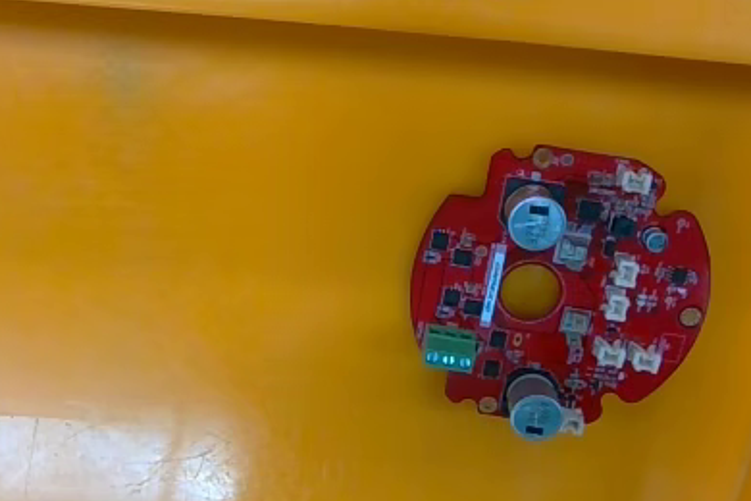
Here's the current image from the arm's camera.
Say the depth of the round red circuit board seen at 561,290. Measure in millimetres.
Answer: around 235 mm
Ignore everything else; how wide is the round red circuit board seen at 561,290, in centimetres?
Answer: around 9.2 cm
